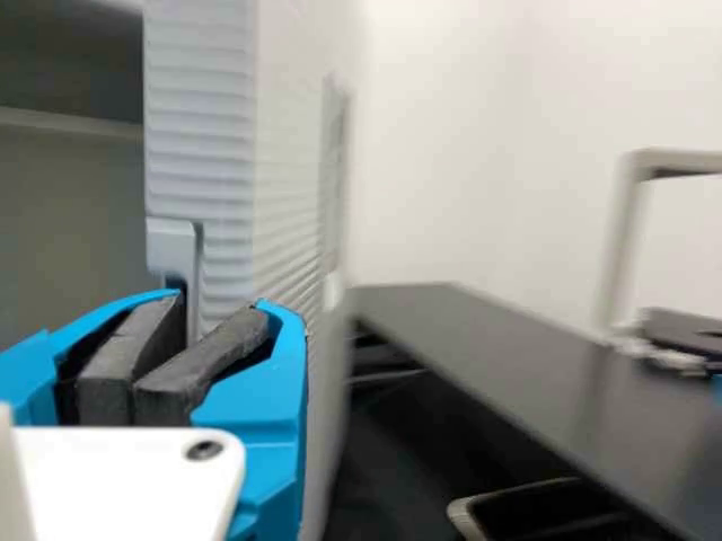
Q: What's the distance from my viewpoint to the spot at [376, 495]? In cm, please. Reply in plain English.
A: The spot at [376, 495] is at a depth of 45.8 cm.
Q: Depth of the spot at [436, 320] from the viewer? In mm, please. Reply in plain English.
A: The spot at [436, 320] sits 568 mm from the camera.
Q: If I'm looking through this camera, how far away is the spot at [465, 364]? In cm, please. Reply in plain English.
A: The distance from the camera to the spot at [465, 364] is 45.1 cm.
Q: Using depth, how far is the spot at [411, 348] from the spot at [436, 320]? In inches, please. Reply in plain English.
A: The real-world distance between the spot at [411, 348] and the spot at [436, 320] is approximately 4.0 in.
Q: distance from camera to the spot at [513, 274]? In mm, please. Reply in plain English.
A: From the lens, the spot at [513, 274] is about 980 mm away.
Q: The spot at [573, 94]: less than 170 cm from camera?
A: yes
